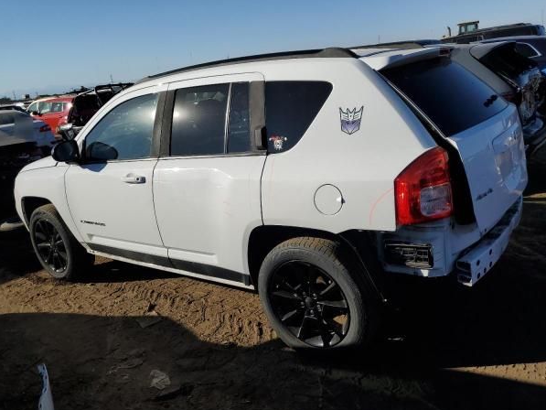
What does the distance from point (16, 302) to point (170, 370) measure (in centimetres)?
221

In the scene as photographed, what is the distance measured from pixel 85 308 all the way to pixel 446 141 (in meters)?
3.34

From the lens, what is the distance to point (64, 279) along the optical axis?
4.90 metres

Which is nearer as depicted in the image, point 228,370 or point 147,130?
point 228,370

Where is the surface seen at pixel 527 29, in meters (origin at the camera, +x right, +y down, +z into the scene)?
(7.64, -5.26, 14.40)

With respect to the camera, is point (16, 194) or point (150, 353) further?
point (16, 194)

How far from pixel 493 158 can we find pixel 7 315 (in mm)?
4167

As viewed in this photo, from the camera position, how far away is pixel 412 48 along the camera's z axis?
3374mm

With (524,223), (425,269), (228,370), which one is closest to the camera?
(425,269)

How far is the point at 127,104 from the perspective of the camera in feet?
13.1

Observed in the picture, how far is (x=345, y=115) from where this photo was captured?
108 inches

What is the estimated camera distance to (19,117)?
893cm

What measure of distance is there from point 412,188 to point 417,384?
3.88 ft

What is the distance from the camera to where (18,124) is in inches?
336

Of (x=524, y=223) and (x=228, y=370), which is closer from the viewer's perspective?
(x=228, y=370)

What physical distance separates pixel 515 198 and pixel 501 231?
1.32 ft

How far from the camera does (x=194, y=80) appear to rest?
352 cm

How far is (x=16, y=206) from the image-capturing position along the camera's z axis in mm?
5188

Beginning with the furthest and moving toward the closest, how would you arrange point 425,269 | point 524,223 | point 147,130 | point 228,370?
point 524,223
point 147,130
point 228,370
point 425,269

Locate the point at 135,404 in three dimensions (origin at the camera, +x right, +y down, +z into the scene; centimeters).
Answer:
(-83, 121, 292)

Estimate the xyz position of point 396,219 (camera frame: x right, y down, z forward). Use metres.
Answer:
(0.65, 0.07, 2.52)

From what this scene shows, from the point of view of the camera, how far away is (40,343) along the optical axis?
3.76 m

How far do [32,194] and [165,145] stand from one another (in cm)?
199
